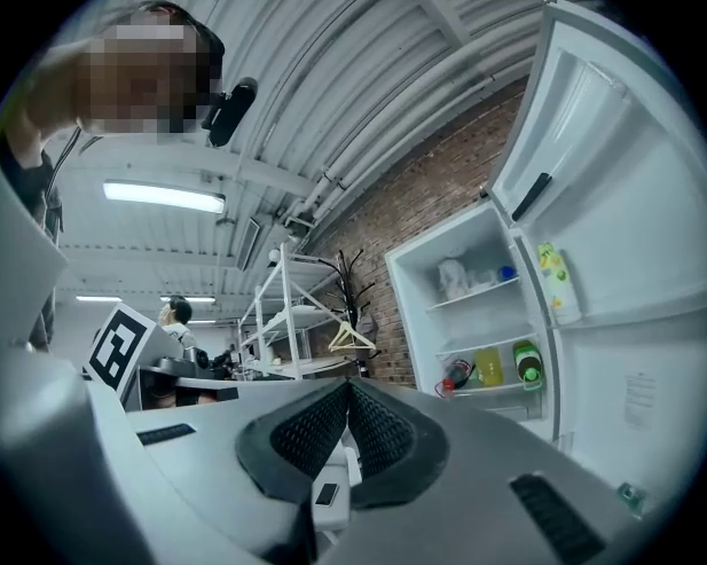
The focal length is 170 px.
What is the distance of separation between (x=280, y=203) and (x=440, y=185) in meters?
1.93

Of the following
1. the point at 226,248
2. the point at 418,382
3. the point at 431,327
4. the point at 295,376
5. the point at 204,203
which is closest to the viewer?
the point at 418,382

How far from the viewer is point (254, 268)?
9.500ft

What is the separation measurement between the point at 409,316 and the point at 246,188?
2231mm

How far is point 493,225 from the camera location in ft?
1.79

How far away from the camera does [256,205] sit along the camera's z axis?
6.674 ft

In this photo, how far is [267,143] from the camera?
1.30 meters

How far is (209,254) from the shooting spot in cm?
270.8

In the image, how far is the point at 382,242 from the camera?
4.792 ft

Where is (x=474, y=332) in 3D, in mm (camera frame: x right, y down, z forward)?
(651, 264, 803)

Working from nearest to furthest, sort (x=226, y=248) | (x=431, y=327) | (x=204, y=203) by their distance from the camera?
(x=431, y=327) → (x=204, y=203) → (x=226, y=248)

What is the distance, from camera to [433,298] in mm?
855

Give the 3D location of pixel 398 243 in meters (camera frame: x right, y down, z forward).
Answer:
(0.354, -0.309, 1.341)

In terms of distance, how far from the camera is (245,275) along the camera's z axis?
11.515 ft

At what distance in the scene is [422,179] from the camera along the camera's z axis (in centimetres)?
120.0

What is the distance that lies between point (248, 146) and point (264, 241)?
1.39m

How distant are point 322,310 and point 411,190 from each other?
1.22 meters

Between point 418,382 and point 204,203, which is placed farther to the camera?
point 204,203

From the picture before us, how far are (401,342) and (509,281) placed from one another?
2.989 feet

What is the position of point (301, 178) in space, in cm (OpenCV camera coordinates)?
(-56.3, -115.9, 172.3)

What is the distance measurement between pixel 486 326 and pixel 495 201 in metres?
0.66

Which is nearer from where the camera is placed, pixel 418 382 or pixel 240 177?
pixel 418 382

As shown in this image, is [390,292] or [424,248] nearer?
[424,248]
